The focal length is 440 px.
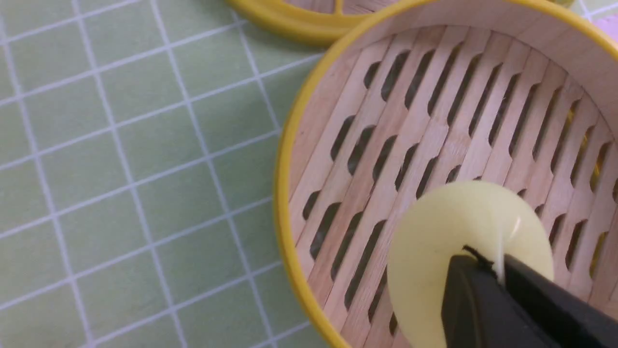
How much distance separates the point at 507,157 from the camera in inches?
10.41

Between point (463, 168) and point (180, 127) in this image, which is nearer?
point (463, 168)

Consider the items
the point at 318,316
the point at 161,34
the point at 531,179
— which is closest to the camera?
the point at 318,316

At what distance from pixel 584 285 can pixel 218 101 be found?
24.8 centimetres

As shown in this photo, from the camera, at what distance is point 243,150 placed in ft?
0.93

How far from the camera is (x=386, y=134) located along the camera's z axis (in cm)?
26.2

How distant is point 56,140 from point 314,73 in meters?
0.17

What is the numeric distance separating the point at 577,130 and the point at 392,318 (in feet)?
0.53

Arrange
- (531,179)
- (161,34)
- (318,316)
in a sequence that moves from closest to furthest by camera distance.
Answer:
(318,316) < (531,179) < (161,34)

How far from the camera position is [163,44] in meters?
0.29

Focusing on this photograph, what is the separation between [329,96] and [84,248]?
17.3 centimetres

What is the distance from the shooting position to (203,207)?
0.898 ft

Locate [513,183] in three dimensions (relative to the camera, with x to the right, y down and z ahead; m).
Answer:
(0.121, 0.002, 0.261)

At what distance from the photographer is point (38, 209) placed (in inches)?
10.47

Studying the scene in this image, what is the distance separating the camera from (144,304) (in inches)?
10.27

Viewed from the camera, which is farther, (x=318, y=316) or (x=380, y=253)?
(x=380, y=253)

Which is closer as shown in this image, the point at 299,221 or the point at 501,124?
the point at 299,221

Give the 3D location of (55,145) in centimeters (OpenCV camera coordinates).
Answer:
(-16.0, -2.1, 27.4)

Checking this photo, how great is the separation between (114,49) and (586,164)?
30.7 centimetres

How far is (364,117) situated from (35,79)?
0.21 metres

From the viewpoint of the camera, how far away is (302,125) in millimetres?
230

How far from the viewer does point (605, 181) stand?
0.856ft

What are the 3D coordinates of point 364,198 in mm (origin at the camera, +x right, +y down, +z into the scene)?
(31, 11, 252)
